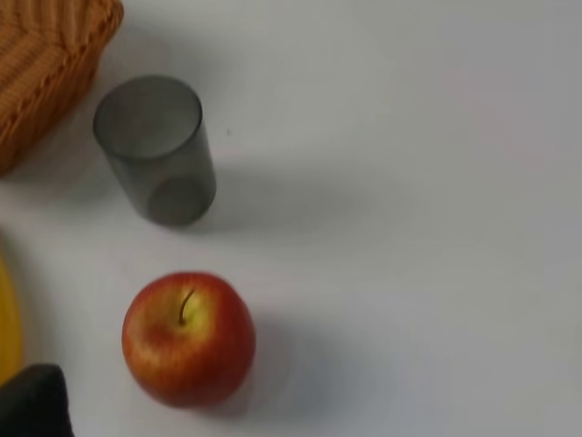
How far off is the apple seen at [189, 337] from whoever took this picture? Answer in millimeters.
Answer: 408 mm
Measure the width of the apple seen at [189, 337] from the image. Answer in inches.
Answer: 3.1 in
